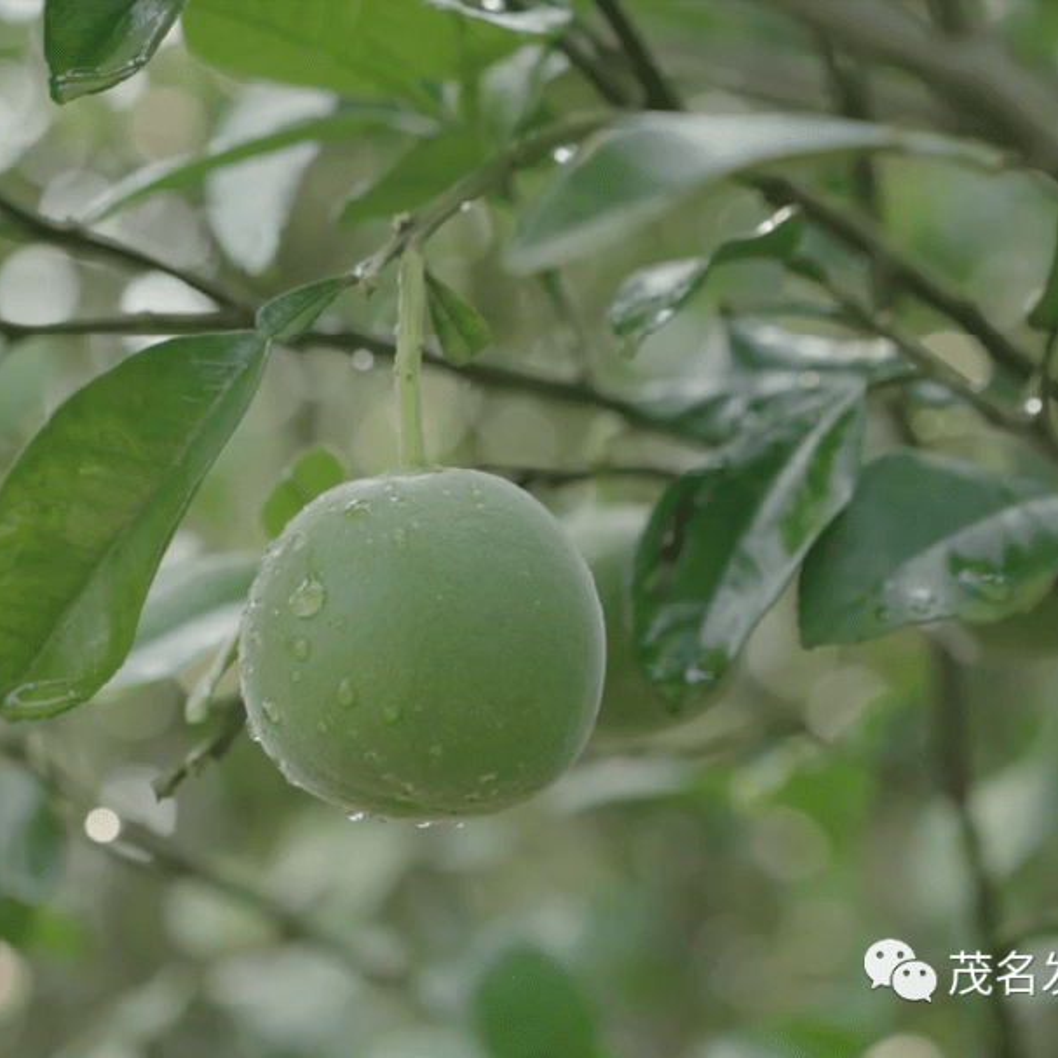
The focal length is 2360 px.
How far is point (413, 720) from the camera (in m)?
0.350
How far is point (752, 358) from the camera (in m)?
0.537
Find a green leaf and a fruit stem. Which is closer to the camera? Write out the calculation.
Green leaf: at (680, 168), depth: about 31.0 cm
Fruit stem: at (410, 358), depth: about 38.1 cm
Comparison: 31.0 < 38.1
Closer: green leaf
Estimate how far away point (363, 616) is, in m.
0.353
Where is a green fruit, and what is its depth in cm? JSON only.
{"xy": [422, 649], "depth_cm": 35.0}
